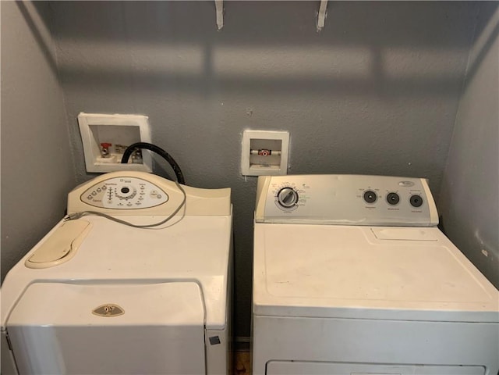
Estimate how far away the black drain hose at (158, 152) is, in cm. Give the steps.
Edge pixels: (121, 158), (185, 181)
True span ≈ 21.9 cm
Span in the image = √((185 - 121)² + (181 - 158)²) = 68 px
Focal length ≈ 380 px
Distance = focal length × true span / span in the image = 380 × 21.9 / 68 = 122.4 cm
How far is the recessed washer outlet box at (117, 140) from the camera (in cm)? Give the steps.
Edge pixels: (81, 142), (151, 142)
True span ≈ 23.5 cm
Span in the image = 151 - 81 = 70 px
Distance = focal length × true span / span in the image = 380 × 23.5 / 70 = 127.6 cm
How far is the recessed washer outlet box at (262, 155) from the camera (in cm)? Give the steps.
Edge pixels: (240, 153), (289, 153)
True span ≈ 16.6 cm
Span in the image = 289 - 240 = 49 px
Distance = focal length × true span / span in the image = 380 × 16.6 / 49 = 128.7 cm
